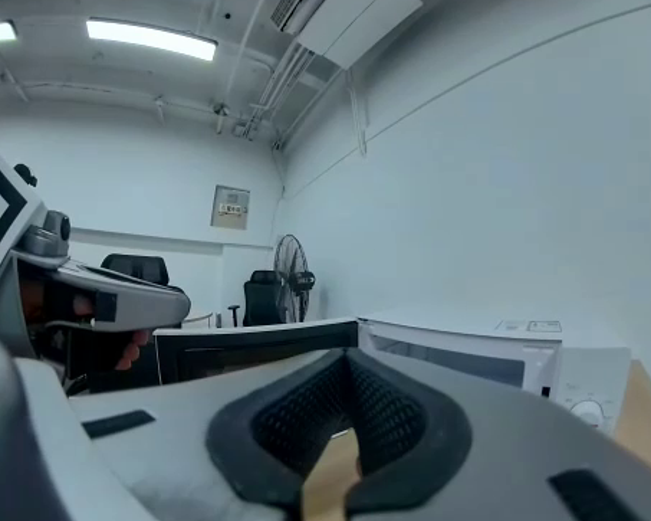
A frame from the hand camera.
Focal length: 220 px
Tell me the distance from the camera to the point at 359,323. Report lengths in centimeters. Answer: 41.7
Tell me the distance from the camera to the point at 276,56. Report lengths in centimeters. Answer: 163.5
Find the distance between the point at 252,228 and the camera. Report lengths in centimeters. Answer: 279.8
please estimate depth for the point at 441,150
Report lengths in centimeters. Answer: 98.0
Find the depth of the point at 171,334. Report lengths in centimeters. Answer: 27.7
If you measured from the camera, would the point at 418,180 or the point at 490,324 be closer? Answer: point at 490,324
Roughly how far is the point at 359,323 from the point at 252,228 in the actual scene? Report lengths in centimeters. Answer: 265.1
